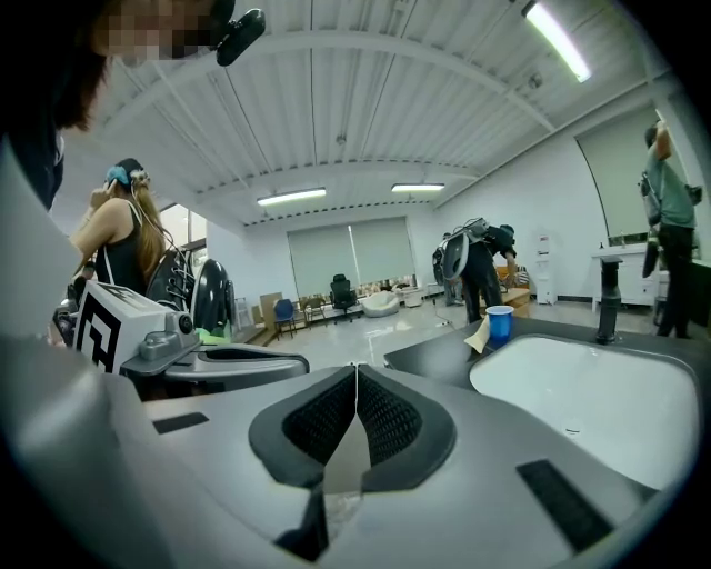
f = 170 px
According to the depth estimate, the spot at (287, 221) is 13.5 ft from the camera.
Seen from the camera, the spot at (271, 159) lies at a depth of 6.3 ft.
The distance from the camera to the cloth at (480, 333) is 1.2 ft.
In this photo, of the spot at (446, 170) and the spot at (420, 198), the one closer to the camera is the spot at (446, 170).
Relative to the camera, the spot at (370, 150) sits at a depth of 7.2 ft.
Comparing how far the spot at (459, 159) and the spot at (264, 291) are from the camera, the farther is the spot at (264, 291).
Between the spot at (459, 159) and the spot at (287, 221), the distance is 13.7 ft.
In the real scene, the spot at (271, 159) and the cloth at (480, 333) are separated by 9.4 ft, point to point.
